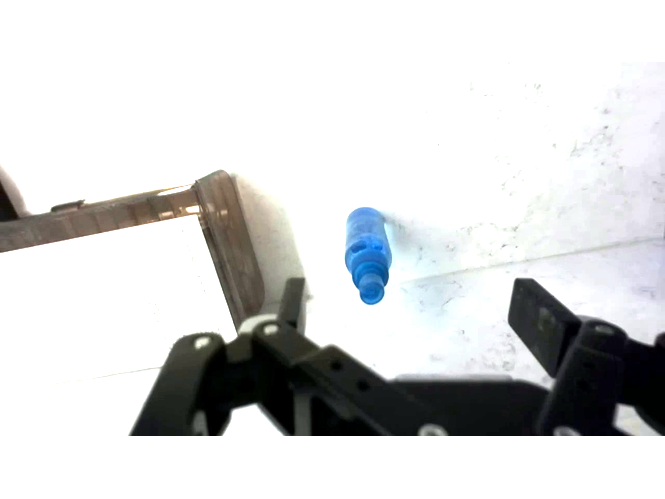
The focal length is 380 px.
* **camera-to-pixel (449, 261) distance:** 34.3 centimetres
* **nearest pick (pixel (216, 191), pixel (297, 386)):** Pixel (297, 386)
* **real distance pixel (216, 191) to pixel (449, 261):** 20.7 centimetres
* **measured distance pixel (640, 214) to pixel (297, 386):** 35.0 centimetres
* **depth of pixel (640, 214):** 31.7 centimetres
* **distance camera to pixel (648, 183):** 30.7 centimetres
